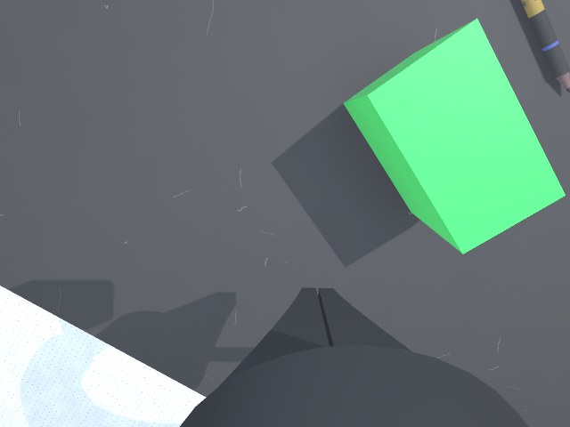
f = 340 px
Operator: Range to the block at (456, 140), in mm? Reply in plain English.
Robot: The block at (456, 140) appears at a camera distance of 138 mm.
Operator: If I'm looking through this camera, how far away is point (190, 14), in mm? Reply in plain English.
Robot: The camera is separated from point (190, 14) by 191 mm.
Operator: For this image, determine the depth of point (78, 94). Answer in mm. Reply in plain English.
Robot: The distance between the camera and point (78, 94) comes out to 205 mm.
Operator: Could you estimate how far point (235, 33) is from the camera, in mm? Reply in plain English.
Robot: Measured from the camera, point (235, 33) is 193 mm away.
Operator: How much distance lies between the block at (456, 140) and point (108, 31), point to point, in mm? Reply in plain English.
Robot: distance from the block at (456, 140) to point (108, 31) is roughly 195 mm
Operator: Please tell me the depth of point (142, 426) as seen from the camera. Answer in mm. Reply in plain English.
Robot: The camera is separated from point (142, 426) by 1139 mm.
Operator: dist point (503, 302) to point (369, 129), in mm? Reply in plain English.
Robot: The Euclidean distance from point (503, 302) to point (369, 129) measures 161 mm.
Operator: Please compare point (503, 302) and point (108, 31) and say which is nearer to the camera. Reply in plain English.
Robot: Of point (503, 302) and point (108, 31), the one in front from the camera's view is point (108, 31).
